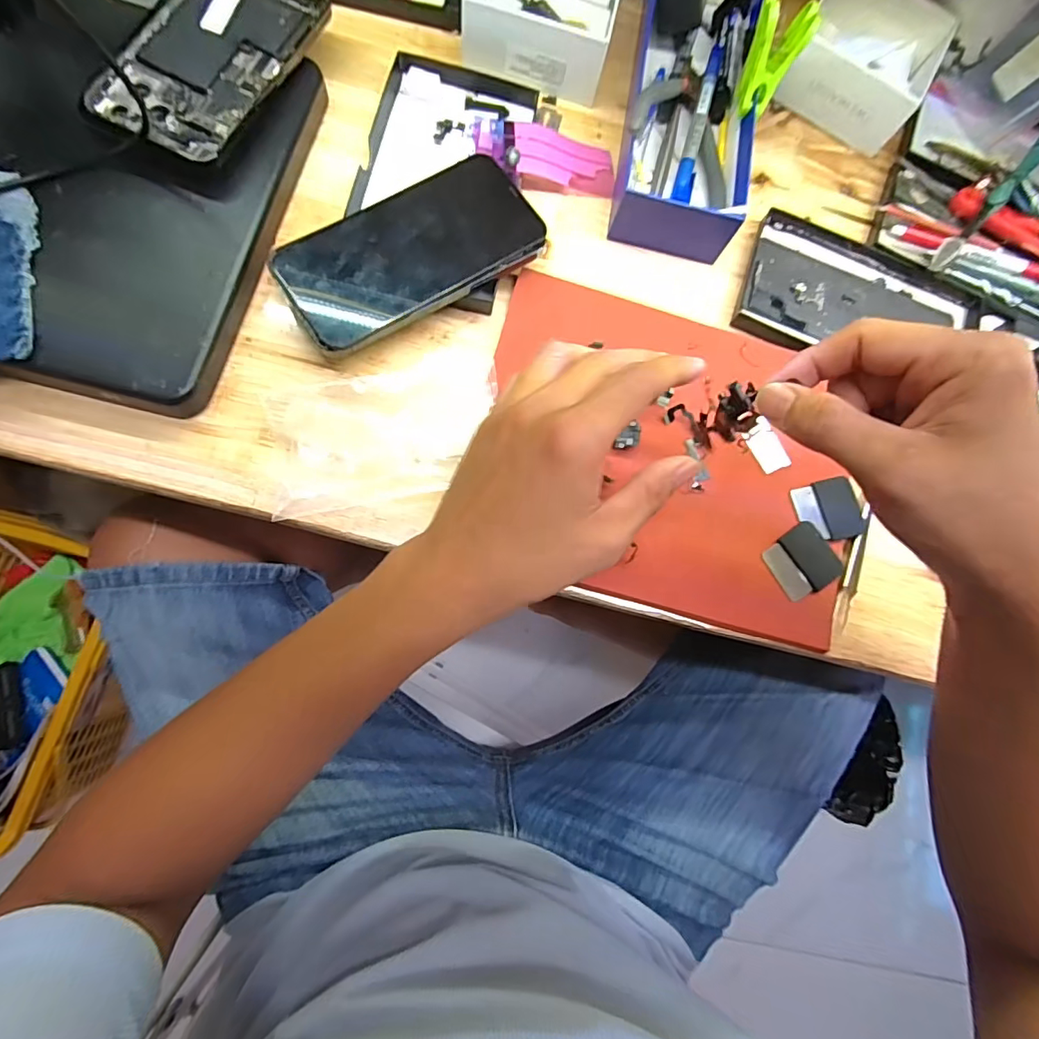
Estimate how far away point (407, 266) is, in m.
0.300
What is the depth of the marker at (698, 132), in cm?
37.1
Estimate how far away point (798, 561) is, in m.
0.317
